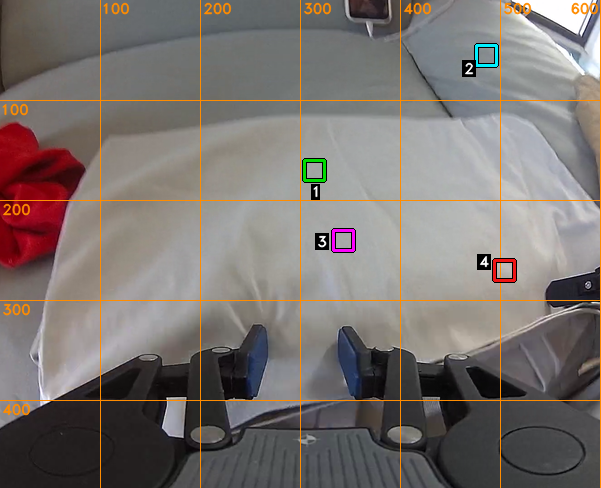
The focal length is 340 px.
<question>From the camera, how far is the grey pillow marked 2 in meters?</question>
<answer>0.388</answer>
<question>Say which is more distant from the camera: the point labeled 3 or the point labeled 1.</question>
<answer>point labeled 1</answer>
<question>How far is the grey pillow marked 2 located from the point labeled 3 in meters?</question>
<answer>0.423</answer>
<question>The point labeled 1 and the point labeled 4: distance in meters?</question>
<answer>0.153</answer>
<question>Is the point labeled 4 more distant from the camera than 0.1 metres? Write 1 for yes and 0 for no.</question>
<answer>1</answer>
